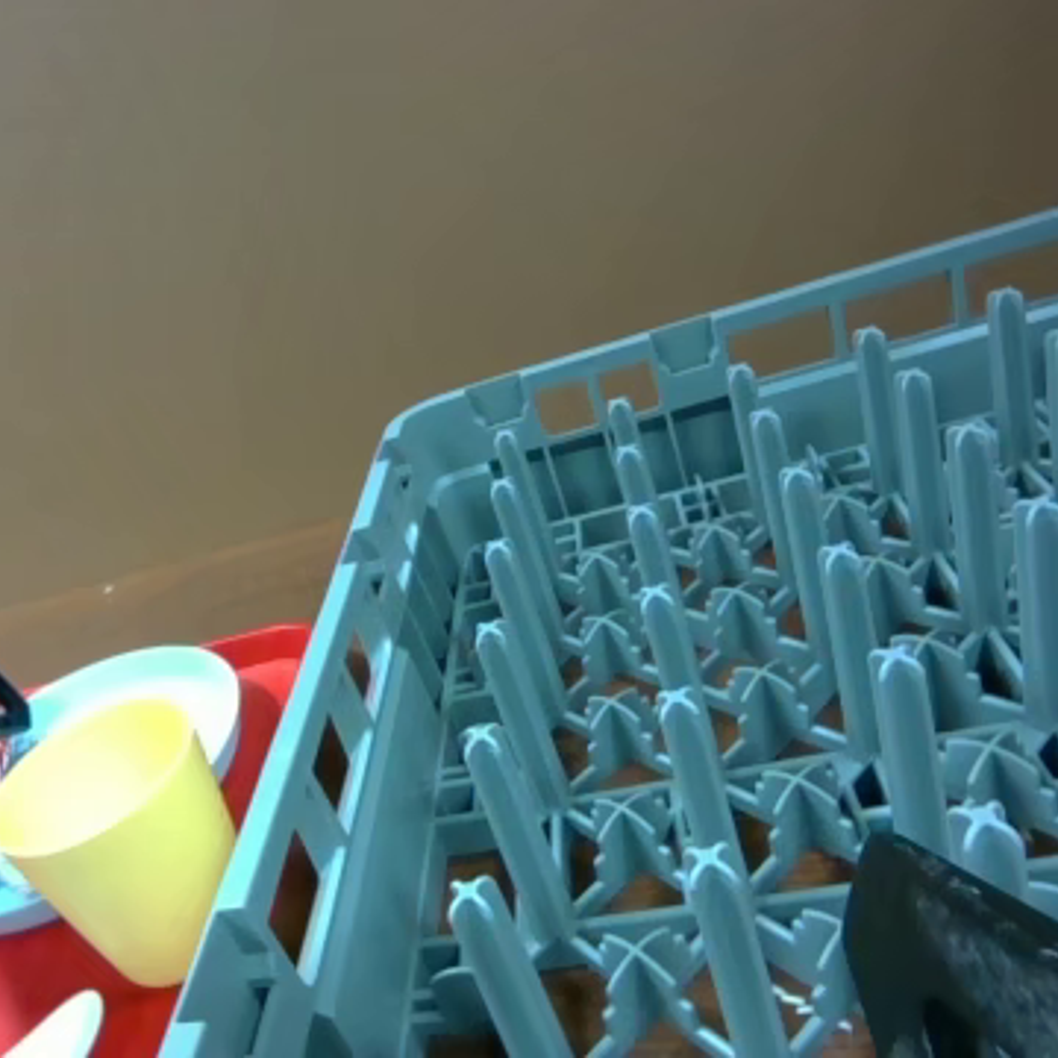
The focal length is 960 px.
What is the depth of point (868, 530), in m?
0.401
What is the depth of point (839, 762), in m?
0.307
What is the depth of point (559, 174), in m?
0.550
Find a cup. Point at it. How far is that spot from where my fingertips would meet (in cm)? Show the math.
Where the fingertips would meet: pixel (388, 876), depth ≈ 9.5 cm
Cup: pixel (110, 839), depth ≈ 29.6 cm
Ahead = object depth - fingertip depth = 29.6 - 9.5 = 20.1 cm
Right of the fingertips ≈ -8.7 cm
Down from the fingertips ≈ 6.3 cm
Distance = √(ahead² + right² + down²) = √(20.1² + (-8.7)² + 6.3²) = 22.8 cm
